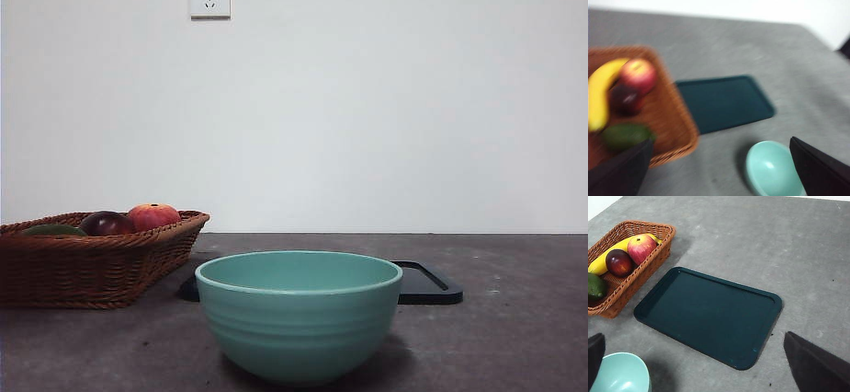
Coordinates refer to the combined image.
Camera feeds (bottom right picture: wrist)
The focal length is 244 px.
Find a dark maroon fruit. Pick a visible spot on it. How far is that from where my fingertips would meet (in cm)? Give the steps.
Where the fingertips would meet: pixel (696, 339), depth ≈ 12.3 cm
Dark maroon fruit: pixel (619, 262), depth ≈ 56.5 cm
Forward = object depth - fingertip depth = 56.5 - 12.3 = 44.2 cm
Right of the fingertips ≈ -17.5 cm
Down from the fingertips ≈ -7.2 cm
Total distance = √(forward² + right² + down²) = √(44.2² + (-17.5)² + (-7.2)²) = 48.1 cm
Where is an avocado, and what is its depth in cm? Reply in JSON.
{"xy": [592, 285], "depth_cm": 54.5}
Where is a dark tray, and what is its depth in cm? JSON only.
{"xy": [709, 315], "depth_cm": 47.2}
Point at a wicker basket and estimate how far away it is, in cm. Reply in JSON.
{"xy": [656, 260], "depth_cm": 58.6}
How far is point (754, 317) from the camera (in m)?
0.447
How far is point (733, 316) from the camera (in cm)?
45.9
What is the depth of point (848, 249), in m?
0.522
